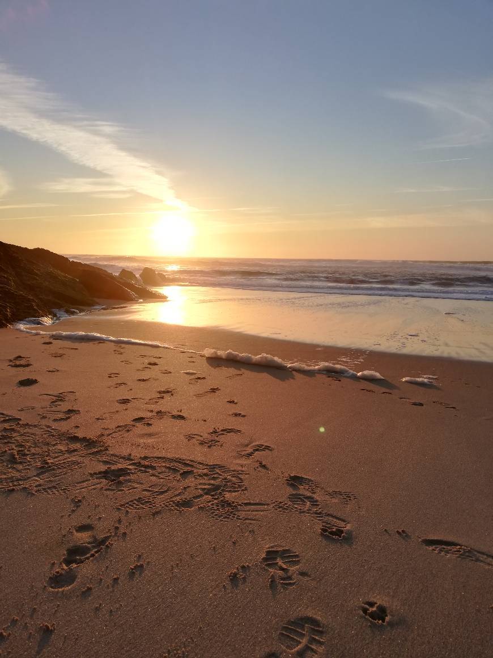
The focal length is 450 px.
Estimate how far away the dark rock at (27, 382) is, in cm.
437.5
